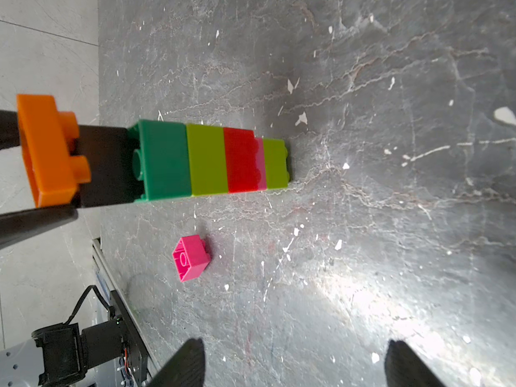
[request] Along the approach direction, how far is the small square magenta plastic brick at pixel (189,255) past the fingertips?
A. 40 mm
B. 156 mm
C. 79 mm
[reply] B. 156 mm
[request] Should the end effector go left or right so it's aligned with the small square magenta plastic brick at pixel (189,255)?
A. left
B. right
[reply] A. left
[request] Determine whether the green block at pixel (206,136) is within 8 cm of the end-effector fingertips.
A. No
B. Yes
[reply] A. No
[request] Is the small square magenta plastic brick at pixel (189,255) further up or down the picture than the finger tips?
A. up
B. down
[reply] A. up
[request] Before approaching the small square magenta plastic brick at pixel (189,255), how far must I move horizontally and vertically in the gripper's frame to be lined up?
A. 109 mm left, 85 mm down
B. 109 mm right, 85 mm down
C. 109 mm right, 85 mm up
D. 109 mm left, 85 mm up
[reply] A. 109 mm left, 85 mm down
